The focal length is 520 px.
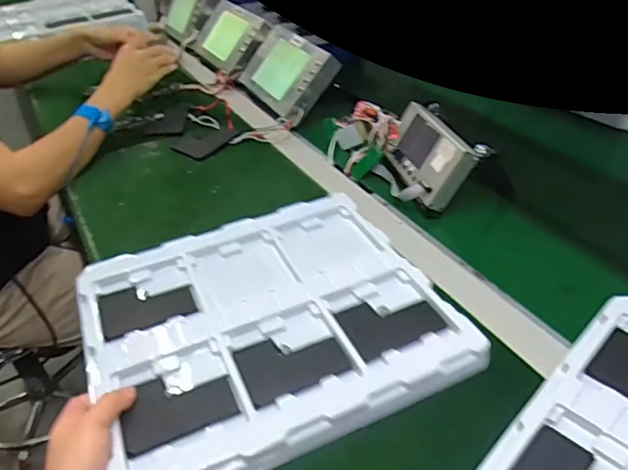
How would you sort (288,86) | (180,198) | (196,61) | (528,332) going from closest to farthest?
(528,332), (180,198), (288,86), (196,61)

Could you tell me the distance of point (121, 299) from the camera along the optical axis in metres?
0.53

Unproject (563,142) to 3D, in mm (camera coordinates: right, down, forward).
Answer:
(377, -140, 792)

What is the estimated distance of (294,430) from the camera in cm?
40.1

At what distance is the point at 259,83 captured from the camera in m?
0.88

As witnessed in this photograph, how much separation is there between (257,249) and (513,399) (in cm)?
29.7

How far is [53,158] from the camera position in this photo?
72.7cm

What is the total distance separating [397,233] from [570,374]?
0.23 metres

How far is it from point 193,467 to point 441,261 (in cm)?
32.1

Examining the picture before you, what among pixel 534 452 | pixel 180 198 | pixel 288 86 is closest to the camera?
pixel 534 452

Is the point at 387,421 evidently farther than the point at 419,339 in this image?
No

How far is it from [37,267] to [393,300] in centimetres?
69.3

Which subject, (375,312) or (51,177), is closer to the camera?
(375,312)

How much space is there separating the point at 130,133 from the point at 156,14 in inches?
21.15

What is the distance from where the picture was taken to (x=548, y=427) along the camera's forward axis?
15.80 inches

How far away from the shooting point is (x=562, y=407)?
0.41 meters

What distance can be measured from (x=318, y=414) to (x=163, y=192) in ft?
1.38

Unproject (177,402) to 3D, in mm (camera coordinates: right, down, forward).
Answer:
(-112, 138, 428)

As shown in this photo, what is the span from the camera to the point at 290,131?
0.80 meters

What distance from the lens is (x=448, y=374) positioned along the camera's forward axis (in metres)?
0.43

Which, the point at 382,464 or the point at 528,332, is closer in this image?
the point at 382,464

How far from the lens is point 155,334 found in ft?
1.58

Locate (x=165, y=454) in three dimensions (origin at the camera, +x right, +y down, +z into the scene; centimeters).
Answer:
(-11.3, 16.7, 39.7)
